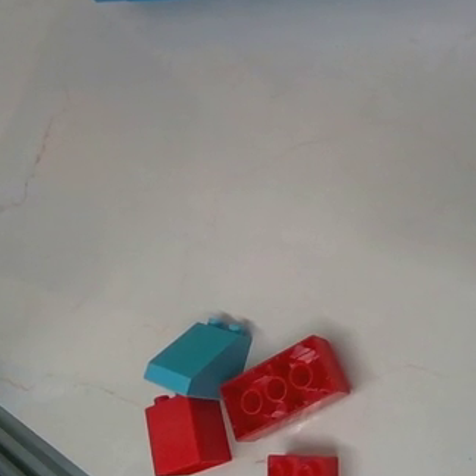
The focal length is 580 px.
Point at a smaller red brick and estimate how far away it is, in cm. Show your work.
Pixel: (188, 444)
Endpoints: (181, 396), (194, 473)
Span in pixels = sqrt((194 - 181)^2 + (473 - 396)^2) = 78 px
Real span: about 4.2 cm
Depth = focal length * real span / span in pixels = 580 * 4.2 / 78 = 31.2 cm
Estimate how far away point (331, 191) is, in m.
0.346
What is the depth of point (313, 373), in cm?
29.6
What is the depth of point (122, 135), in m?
0.461
